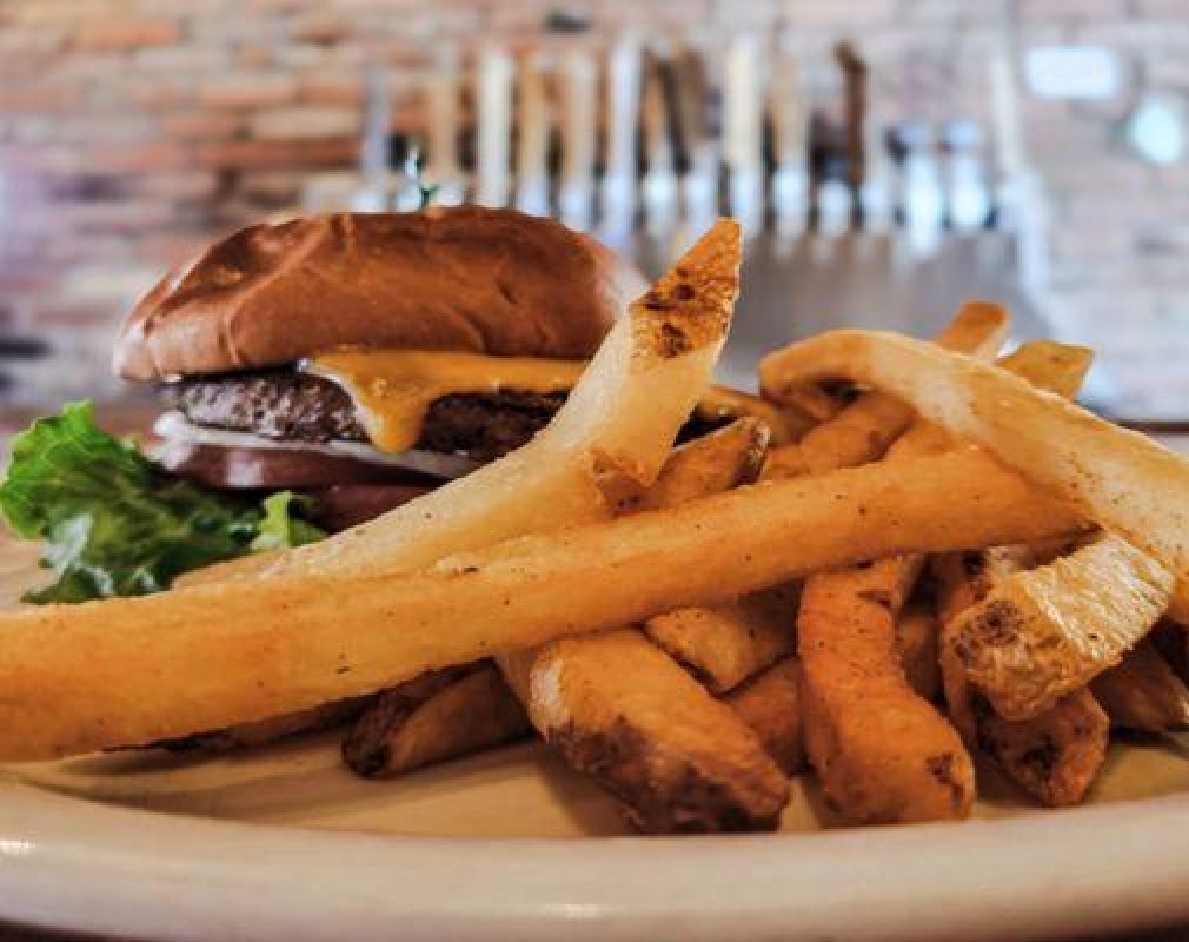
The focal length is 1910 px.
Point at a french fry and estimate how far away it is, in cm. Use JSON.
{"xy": [573, 446], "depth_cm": 31.4}
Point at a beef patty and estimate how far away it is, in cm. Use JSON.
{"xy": [342, 422], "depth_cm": 38.5}
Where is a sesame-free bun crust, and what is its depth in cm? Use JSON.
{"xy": [377, 293], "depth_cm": 38.9}
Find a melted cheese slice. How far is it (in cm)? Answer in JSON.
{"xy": [465, 375], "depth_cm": 38.0}
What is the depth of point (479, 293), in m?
0.392
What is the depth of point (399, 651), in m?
0.286
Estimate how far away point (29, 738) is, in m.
0.279
